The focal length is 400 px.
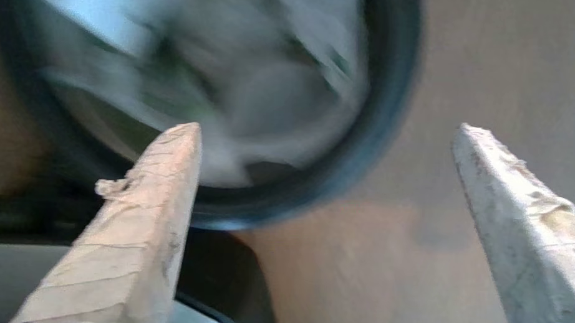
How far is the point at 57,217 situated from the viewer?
386 mm

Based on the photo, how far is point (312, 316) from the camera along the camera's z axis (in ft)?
2.299

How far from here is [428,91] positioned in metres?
0.539

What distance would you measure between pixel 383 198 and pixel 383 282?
0.161 metres

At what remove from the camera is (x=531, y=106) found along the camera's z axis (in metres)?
0.538

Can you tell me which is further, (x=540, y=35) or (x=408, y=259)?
(x=408, y=259)

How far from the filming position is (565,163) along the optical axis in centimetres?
56.6

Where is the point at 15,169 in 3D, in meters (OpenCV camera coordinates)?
(-0.390, 0.012, 0.580)

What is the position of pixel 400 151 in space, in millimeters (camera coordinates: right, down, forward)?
(161, -14, 572)

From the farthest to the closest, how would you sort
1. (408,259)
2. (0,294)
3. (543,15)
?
(408,259), (543,15), (0,294)

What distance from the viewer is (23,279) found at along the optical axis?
364mm

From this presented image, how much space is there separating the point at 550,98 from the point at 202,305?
0.513 meters

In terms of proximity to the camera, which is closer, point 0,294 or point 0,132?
point 0,294

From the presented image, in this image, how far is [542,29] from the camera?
0.501 meters

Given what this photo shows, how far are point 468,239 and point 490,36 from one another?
0.306 metres

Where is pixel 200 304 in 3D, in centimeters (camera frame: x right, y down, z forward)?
(-8.2, 13.5, 38.0)

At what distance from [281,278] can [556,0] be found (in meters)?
0.558

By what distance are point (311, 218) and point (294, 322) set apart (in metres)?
0.217

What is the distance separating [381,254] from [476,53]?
0.332 metres

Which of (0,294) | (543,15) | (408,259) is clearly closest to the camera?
(0,294)

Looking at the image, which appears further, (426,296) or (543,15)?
(426,296)

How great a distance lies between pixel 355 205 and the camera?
60.8 centimetres

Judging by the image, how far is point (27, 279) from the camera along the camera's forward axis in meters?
0.364
